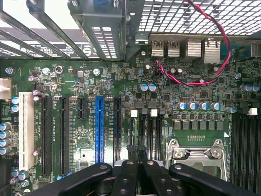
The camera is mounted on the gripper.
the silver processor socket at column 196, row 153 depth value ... 18.9cm
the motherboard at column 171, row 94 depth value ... 19.2cm
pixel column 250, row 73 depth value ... 19.6cm
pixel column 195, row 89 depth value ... 19.3cm
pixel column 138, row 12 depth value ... 11.5cm
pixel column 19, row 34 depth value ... 11.3cm
